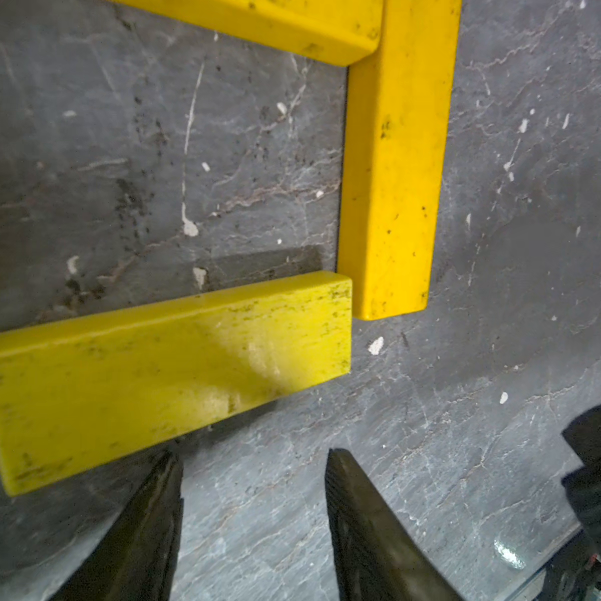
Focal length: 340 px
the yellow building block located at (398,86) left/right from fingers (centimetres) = 3.9 right
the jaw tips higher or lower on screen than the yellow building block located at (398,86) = lower
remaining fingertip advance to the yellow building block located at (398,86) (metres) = 0.041
